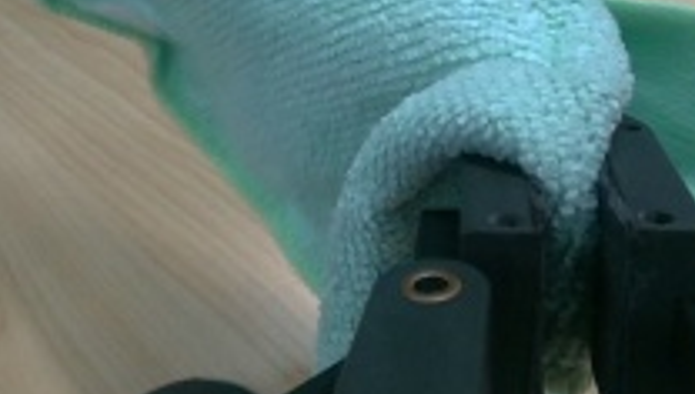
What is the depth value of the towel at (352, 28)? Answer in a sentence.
Measured from the camera, the towel at (352, 28) is 9.5 cm away.
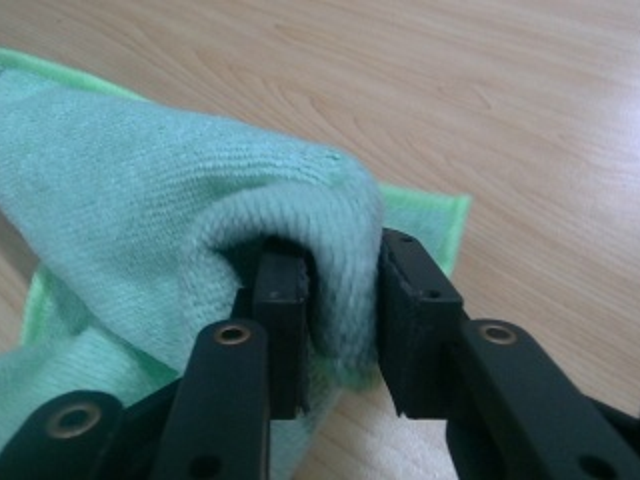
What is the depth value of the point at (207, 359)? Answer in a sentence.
Measured from the camera, the point at (207, 359) is 6.1 cm away.
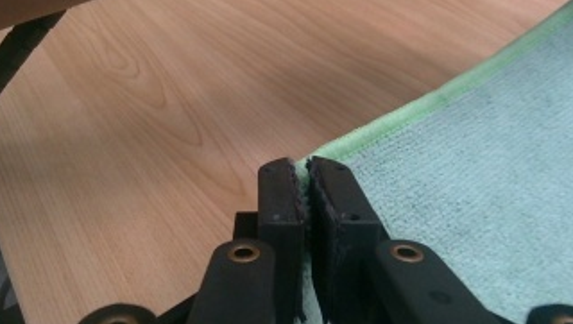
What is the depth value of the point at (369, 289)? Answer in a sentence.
Measured from the camera, the point at (369, 289) is 7.5 cm away.
